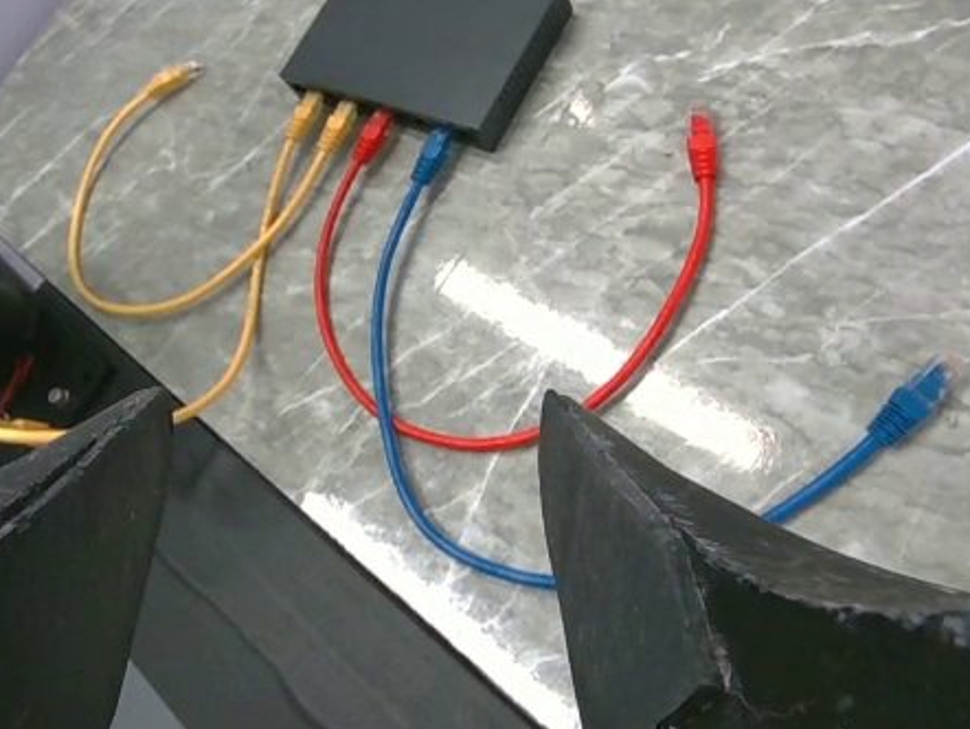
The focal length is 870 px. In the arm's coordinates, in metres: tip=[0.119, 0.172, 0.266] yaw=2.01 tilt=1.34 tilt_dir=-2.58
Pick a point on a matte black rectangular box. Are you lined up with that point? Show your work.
Matte black rectangular box: pixel (444, 47)
Spot straight below the gripper: (661, 589)
Gap right in the picture ≈ -0.081 m
Gap up in the picture ≈ 0.303 m
Picture right, in the arm's axes = (cos(yaw), sin(yaw)) = (cos(2.01), sin(2.01)) = (-0.425, 0.905)
Picture up, in the arm's axes = (-sin(yaw), cos(yaw)) = (-0.905, -0.425)
Move = gap right * picture right + gap up * picture up = -0.081 * (-0.425, 0.905) + 0.303 * (-0.905, -0.425) = (-0.240, -0.202) m
New position = tip + move = (0.119, 0.172) + (-0.240, -0.202) = (-0.121, -0.030) m
Length of the move = sqrt((-0.240)^2 + (-0.202)^2) = 0.314 m
Lined up (within 0.02 m)? 0.314 >= 0.02, so no
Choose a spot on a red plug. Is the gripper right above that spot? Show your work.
Red plug: pixel (703, 146)
Spot straight below the gripper: (661, 589)
Gap right in the picture ≈ 0.047 m
Gap up in the picture ≈ 0.203 m
Picture right, in the arm's axes = (cos(yaw), sin(yaw)) = (cos(2.01), sin(2.01)) = (-0.425, 0.905)
Picture up, in the arm's axes = (-sin(yaw), cos(yaw)) = (-0.905, -0.425)
Move = gap right * picture right + gap up * picture up = 0.047 * (-0.425, 0.905) + 0.203 * (-0.905, -0.425) = (-0.204, -0.044) m
New position = tip + move = (0.119, 0.172) + (-0.204, -0.044) = (-0.085, 0.128) m
Length of the move = sqrt((-0.204)^2 + (-0.044)^2) = 0.209 m
Lined up (within 0.02 m)? 0.209 >= 0.02, so no
